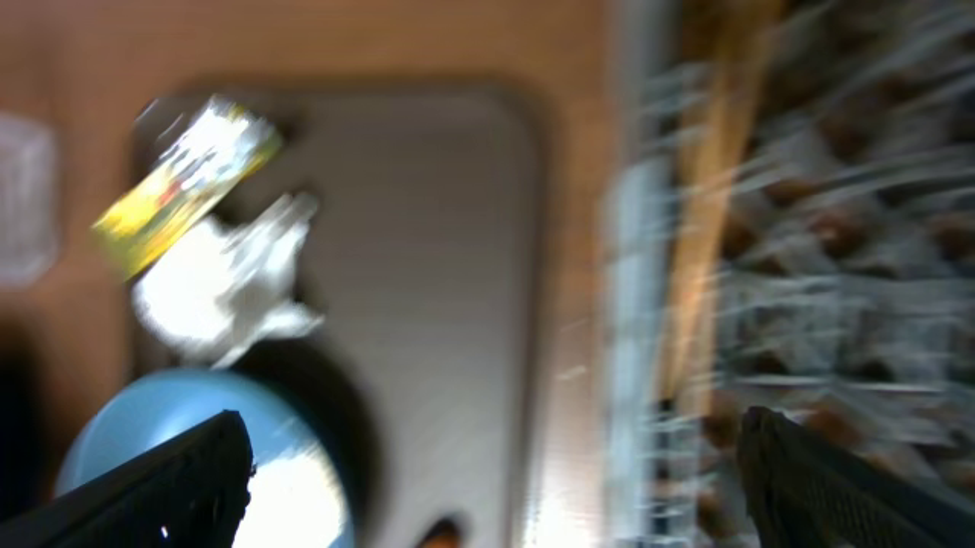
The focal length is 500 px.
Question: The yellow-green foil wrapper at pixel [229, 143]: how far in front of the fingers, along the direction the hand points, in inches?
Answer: 10.3 inches forward.

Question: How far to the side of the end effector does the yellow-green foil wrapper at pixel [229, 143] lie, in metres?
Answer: From here, 0.172 metres to the left.

